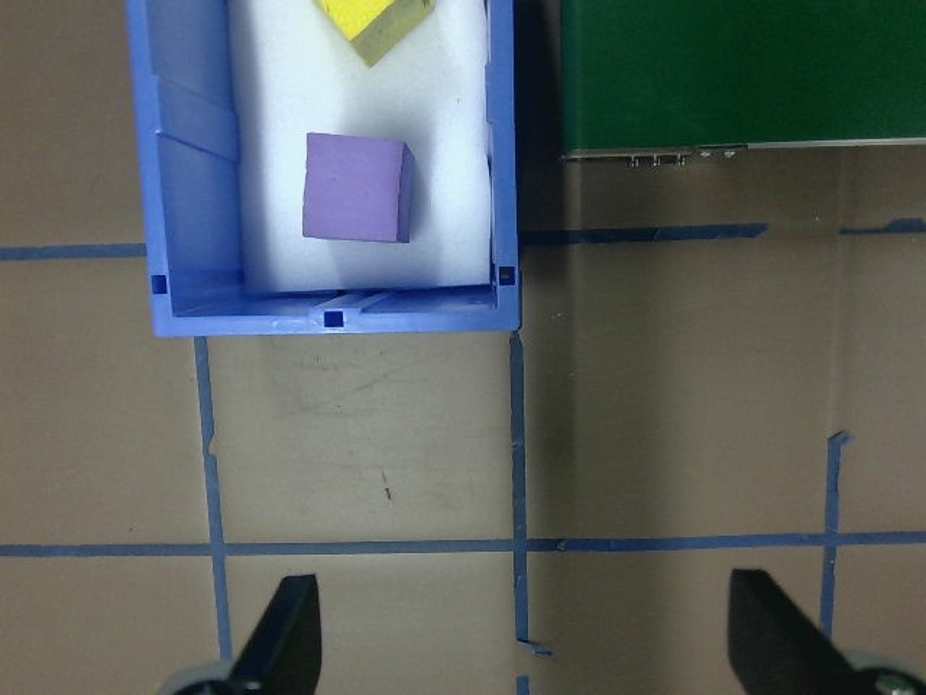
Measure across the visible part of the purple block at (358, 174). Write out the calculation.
Actual size ~ 6.3 cm
Edges: (353, 241), (361, 136)
Apparent size = sqrt((361 - 353)**2 + (241 - 136)**2) = 105 px
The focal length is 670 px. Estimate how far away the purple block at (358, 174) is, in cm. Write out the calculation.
Depth = focal length * actual size / apparent size = 670 * 6.3 / 105 = 40.2 cm
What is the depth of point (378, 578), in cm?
54.2
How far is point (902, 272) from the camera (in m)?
0.482
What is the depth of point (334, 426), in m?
0.524
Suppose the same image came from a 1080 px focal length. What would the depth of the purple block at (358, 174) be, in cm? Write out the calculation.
Depth = focal length * actual size / apparent size = 1080 * 6.3 / 105 = 64.8 cm
